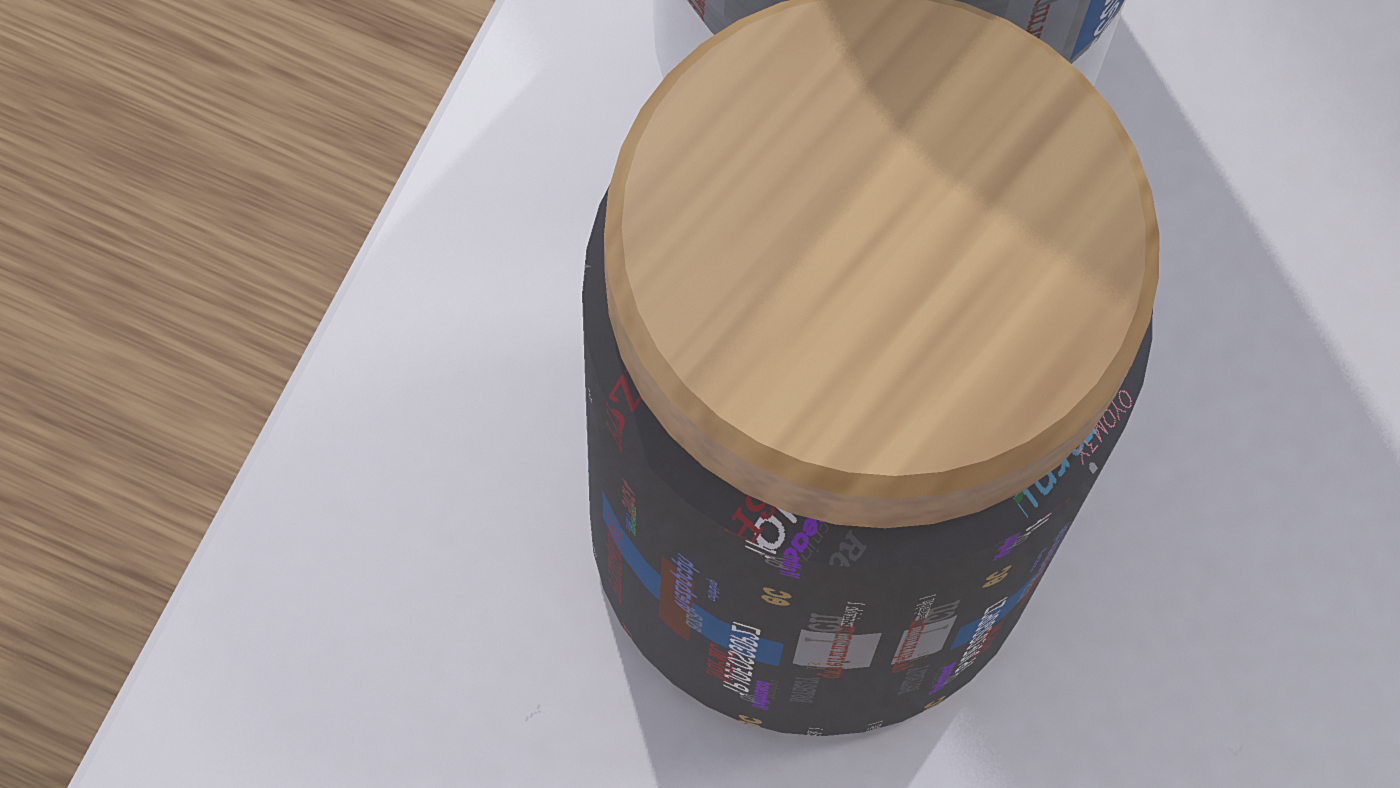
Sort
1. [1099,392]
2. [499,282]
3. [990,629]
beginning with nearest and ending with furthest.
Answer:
[1099,392], [990,629], [499,282]

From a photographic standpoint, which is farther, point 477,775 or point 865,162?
point 477,775

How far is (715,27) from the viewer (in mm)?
382

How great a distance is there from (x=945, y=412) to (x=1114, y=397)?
3.0 centimetres

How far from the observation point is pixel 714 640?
34.8cm

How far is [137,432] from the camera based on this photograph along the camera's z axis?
3.777 feet

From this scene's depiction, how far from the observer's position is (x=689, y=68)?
0.299 metres

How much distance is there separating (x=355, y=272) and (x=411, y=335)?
15mm

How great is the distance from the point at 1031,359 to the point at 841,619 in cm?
5.0

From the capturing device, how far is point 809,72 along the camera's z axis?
30.0 centimetres

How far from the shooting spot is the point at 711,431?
285mm

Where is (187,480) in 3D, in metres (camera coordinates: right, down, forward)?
(-0.230, 0.039, 1.144)

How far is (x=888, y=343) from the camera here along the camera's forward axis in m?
0.288

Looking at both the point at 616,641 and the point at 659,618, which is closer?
the point at 659,618

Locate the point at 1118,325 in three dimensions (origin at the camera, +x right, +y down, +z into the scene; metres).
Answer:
(0.048, -0.008, 0.290)

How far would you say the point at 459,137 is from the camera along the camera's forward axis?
0.422m

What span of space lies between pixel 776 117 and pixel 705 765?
12.6cm

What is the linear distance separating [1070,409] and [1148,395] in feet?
0.418

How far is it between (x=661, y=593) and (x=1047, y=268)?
8.2cm

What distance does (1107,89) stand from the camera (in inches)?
16.87

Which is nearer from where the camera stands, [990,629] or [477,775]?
[990,629]

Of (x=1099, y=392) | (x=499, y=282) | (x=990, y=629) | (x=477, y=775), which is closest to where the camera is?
(x=1099, y=392)

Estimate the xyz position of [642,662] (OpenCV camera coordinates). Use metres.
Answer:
(-0.009, 0.041, 0.392)
